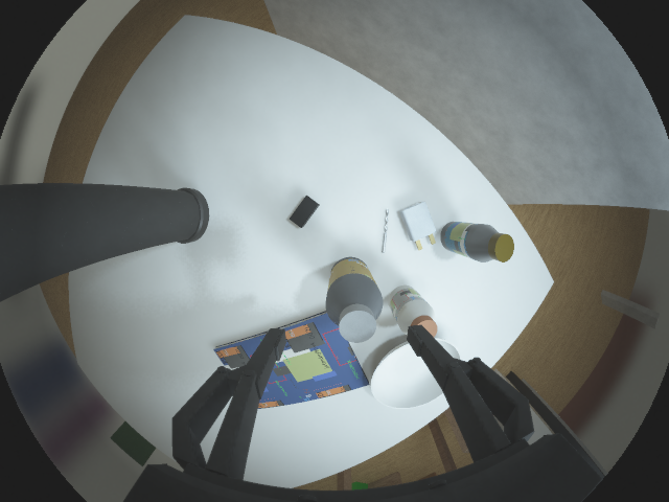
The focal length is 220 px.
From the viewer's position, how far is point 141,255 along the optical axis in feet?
1.052

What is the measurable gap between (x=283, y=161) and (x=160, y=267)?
30.3cm

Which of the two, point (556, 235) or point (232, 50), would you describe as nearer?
point (232, 50)

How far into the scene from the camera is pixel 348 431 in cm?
37.2

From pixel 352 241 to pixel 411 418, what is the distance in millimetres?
413

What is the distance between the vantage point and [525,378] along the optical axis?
48.64 inches

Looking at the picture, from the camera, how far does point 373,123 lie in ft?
0.910

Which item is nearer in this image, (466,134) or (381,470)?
(466,134)

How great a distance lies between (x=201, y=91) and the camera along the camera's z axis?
0.882 feet

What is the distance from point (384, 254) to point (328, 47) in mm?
737

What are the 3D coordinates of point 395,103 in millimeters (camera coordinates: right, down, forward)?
(92, -223, 270)

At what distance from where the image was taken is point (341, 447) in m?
0.385

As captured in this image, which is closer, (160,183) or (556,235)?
(160,183)

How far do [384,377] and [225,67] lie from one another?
61.8cm

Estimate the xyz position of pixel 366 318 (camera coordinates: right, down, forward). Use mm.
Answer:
(25, 53, 165)

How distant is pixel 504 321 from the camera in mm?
322

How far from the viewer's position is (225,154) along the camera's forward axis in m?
0.289
